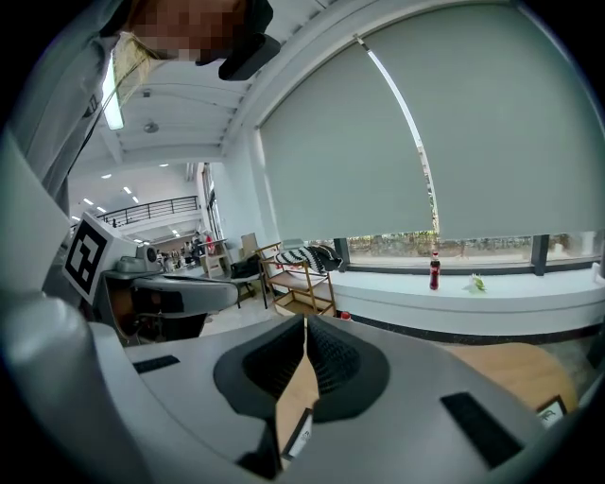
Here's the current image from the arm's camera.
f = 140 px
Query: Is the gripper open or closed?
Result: The gripper looks closed, with its two dark fingers nearly together.
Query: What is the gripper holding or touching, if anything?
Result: A thin, flat, light-brown piece
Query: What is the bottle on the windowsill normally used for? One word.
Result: Drinking
Query: depth from camera for the red bottle at (435,274)
A rough figure will do.
Result: Approx. 2 feet.
